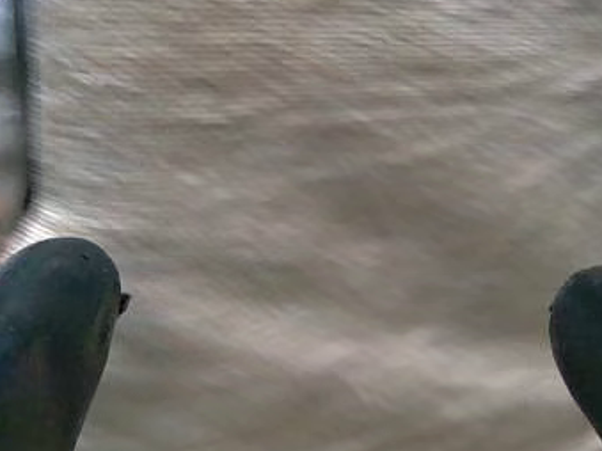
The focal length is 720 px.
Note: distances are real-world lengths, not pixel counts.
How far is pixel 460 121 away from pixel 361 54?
0.04 metres

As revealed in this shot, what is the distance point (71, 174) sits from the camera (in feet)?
0.55

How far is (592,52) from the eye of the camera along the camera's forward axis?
0.23 meters

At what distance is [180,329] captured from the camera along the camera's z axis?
19.0cm

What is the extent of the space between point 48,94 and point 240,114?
1.74 inches

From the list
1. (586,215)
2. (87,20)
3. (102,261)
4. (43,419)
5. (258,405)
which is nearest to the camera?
(43,419)

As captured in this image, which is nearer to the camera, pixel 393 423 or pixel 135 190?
pixel 135 190

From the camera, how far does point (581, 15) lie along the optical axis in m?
0.22

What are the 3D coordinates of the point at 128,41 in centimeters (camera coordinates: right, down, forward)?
(-3.8, -4.0, 15.5)

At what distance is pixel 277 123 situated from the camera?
17.7 cm

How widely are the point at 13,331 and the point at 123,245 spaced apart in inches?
4.18

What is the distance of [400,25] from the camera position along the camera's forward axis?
0.18 m

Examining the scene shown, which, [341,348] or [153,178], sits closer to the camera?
[153,178]

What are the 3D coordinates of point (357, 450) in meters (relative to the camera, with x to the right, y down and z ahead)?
(0.019, 0.079, 0.249)

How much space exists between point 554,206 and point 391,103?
9.0cm

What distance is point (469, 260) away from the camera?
0.779 ft

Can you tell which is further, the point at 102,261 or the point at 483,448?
the point at 483,448

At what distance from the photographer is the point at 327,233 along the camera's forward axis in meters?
0.20

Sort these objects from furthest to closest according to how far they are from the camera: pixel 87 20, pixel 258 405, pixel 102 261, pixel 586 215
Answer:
pixel 586 215 > pixel 258 405 > pixel 87 20 > pixel 102 261

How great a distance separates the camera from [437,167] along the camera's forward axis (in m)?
0.21

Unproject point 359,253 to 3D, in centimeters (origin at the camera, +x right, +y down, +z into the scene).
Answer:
(1.7, 0.8, 21.0)

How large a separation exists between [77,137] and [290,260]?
2.64 inches

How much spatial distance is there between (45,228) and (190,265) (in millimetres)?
37
